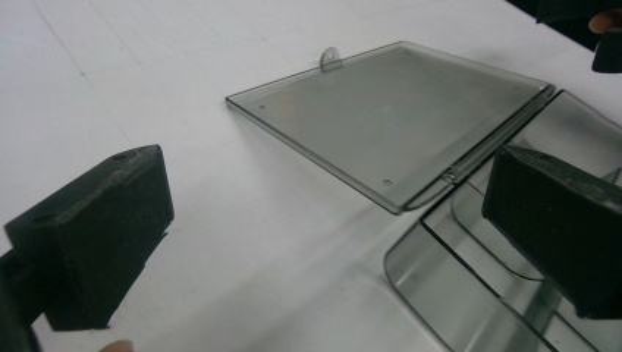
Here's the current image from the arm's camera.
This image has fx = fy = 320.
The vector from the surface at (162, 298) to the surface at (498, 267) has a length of 161 mm.
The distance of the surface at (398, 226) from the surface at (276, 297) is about 74 mm.
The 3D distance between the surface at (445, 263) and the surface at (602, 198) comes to 65 mm.
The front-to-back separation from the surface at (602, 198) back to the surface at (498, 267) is 110 mm.
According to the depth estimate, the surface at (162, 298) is 120 mm from the camera.
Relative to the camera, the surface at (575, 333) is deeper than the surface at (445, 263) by 38 mm.
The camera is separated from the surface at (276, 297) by 130 mm.
